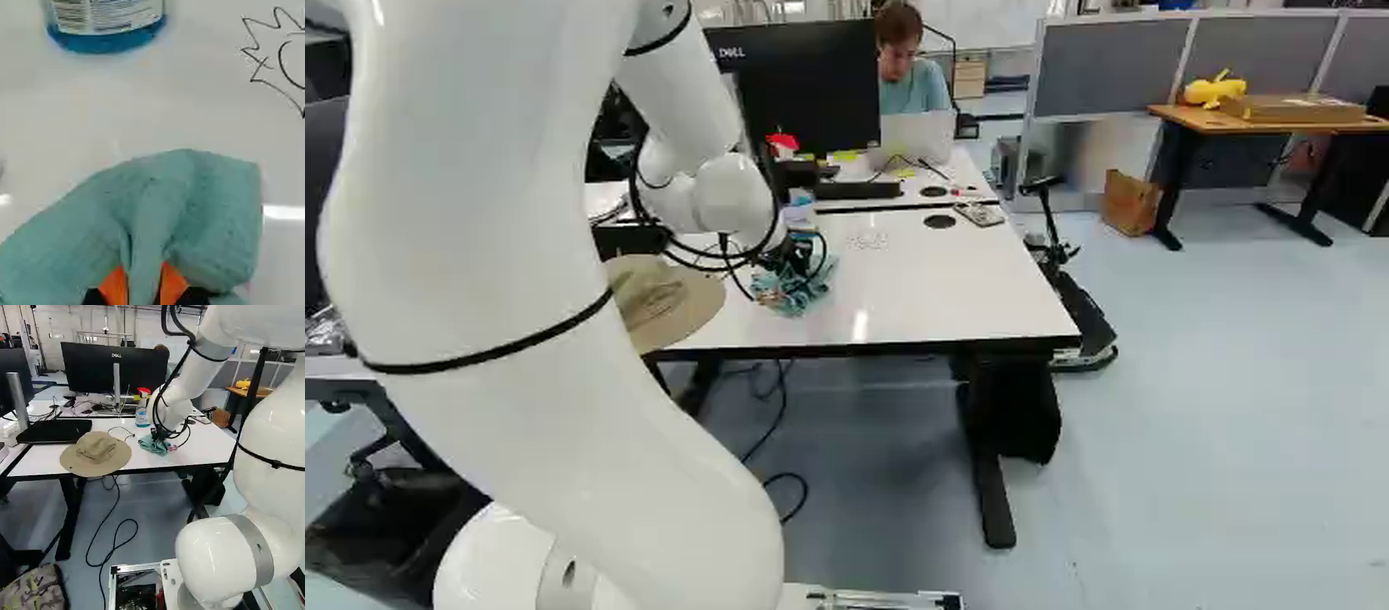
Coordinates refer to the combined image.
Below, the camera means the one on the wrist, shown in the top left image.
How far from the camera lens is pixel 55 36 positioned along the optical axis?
0.30m

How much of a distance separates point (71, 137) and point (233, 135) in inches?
5.37

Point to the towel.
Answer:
[201, 207]

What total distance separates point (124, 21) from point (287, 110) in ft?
0.52

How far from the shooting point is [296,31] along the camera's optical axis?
1.122ft

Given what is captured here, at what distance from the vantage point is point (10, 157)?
25.6 cm

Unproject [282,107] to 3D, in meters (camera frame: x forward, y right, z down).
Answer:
(0.291, 0.112, -0.037)

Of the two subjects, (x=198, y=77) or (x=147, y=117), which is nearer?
(x=147, y=117)

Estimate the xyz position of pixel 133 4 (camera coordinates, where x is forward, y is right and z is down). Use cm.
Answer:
(28.6, -1.6, -11.7)

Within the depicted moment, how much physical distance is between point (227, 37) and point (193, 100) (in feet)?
0.28

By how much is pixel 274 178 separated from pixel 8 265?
20.5cm

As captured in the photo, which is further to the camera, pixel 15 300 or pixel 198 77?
pixel 198 77

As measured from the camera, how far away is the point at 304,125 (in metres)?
0.28

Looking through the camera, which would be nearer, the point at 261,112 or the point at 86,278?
the point at 86,278

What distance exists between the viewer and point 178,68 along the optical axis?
313mm

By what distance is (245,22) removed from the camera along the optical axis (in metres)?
0.35

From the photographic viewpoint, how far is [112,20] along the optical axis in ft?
0.95

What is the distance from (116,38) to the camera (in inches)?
11.99
